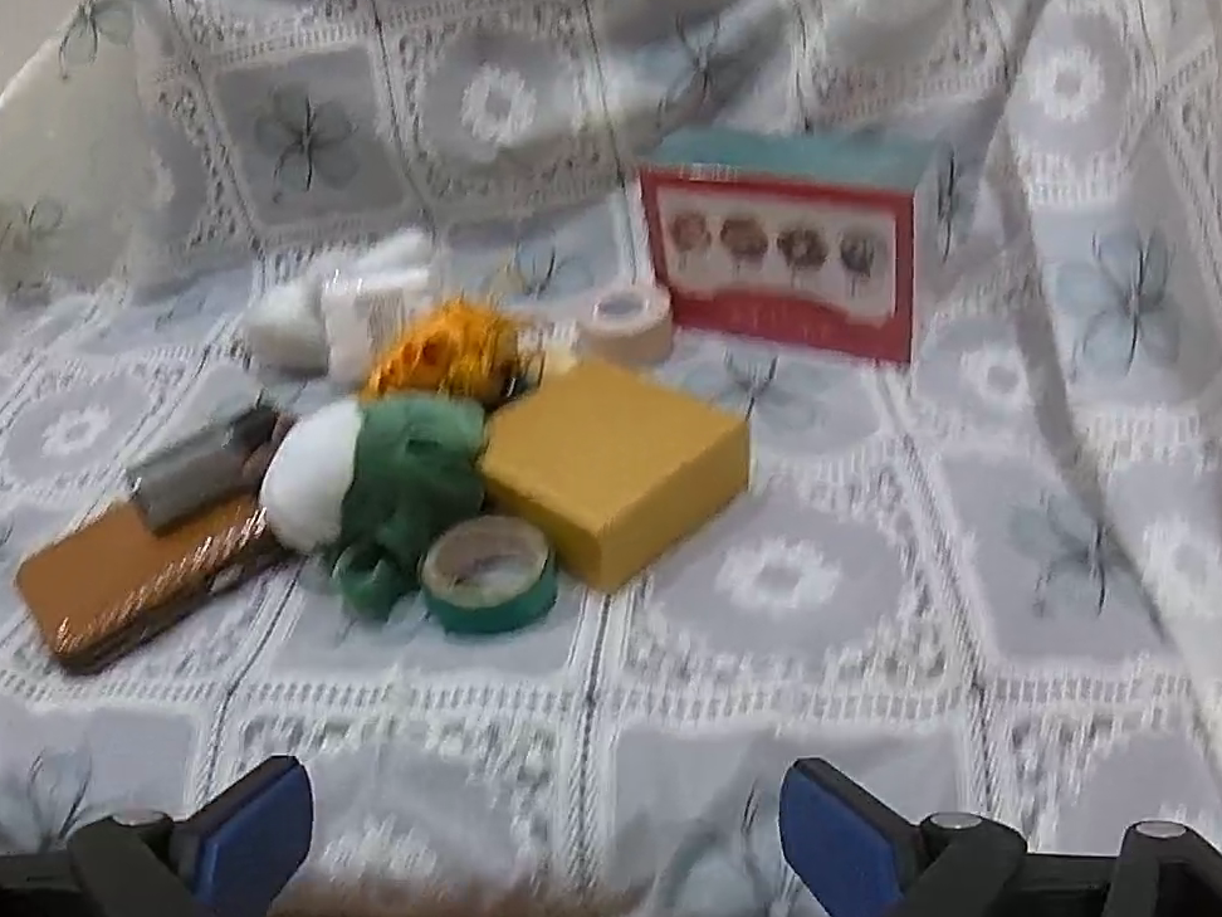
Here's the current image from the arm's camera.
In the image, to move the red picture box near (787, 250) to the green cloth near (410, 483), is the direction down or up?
down
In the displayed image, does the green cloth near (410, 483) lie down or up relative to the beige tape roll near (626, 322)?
down
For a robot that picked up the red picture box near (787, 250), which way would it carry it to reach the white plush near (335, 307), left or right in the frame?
left
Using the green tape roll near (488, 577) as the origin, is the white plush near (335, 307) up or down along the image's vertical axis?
up
